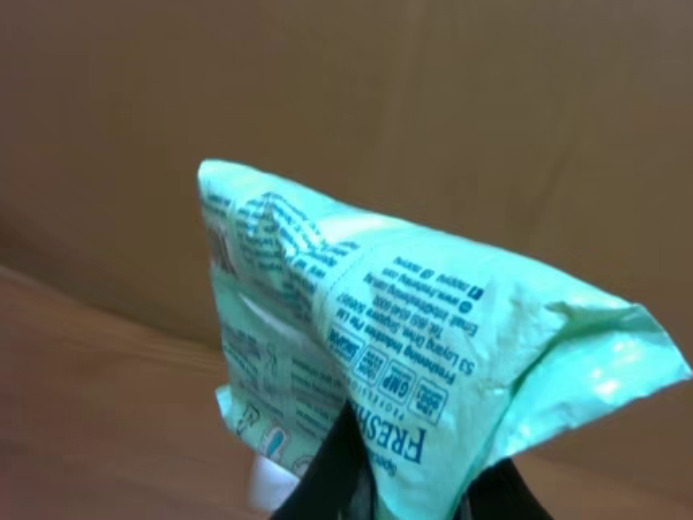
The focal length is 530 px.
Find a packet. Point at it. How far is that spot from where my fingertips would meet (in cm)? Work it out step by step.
Where the fingertips would meet: pixel (420, 419), depth ≈ 9.5 cm
Packet: pixel (387, 316), depth ≈ 8.1 cm
Ahead = object depth − fingertip depth = 8.1 − 9.5 = -1.4 cm
Right of the fingertips ≈ -0.5 cm
Down from the fingertips ≈ -2.1 cm
Straight-line distance = √(ahead² + right² + down²) = √((-1.4)² + (-0.5)² + (-2.1)²) = 2.6 cm
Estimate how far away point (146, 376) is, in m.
0.570
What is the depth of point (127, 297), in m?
0.653
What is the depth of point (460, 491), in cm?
6.3
